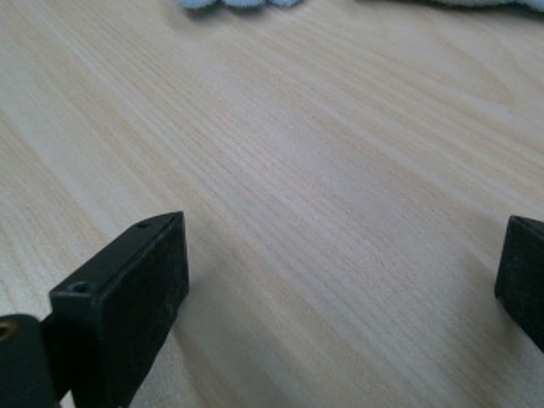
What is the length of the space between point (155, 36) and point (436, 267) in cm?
14.0

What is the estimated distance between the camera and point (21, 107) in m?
0.14

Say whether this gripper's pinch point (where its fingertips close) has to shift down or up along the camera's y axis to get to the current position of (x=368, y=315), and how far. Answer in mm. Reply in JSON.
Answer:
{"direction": "down", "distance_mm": 23}

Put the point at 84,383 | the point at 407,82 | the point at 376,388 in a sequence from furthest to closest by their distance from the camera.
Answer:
the point at 407,82
the point at 376,388
the point at 84,383

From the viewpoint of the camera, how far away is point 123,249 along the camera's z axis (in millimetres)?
71

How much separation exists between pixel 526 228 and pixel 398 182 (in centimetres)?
4.4

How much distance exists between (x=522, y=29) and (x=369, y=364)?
14.9cm

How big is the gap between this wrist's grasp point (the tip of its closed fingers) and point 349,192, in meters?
0.01

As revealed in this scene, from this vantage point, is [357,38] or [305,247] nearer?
[305,247]

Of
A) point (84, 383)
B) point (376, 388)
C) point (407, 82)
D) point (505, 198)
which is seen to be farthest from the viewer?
point (407, 82)

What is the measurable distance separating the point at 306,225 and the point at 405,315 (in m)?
0.04

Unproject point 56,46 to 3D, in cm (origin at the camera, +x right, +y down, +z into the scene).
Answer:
(-8.7, -6.4, 15.7)

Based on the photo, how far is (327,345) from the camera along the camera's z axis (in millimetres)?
92

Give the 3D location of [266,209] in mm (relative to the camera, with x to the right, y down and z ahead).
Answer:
(-1, 2, 113)

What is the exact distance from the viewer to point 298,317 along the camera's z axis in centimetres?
9.7

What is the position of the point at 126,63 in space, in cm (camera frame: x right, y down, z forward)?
(-5.6, -5.5, 14.9)

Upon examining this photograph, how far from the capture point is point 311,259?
0.10m

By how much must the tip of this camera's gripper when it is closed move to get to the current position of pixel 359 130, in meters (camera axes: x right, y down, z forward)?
(0.011, -0.032, 0.014)

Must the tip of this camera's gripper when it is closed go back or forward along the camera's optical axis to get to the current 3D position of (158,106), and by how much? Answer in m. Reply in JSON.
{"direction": "forward", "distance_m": 0.026}

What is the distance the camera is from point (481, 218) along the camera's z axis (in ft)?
0.34

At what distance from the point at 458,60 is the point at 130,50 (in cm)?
13.0

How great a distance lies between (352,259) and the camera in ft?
0.34

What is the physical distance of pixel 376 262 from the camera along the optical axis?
10.2 cm

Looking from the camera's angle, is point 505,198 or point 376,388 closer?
point 376,388

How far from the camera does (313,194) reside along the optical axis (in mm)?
114

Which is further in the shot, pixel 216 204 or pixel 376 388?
pixel 216 204
